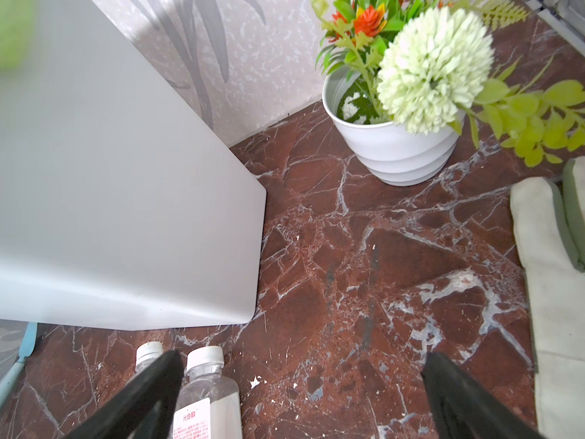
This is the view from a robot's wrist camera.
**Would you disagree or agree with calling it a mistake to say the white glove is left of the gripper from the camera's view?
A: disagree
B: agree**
B

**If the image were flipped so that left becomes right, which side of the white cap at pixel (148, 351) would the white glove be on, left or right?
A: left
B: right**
A

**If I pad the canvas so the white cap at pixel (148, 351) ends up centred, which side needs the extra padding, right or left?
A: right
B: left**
B

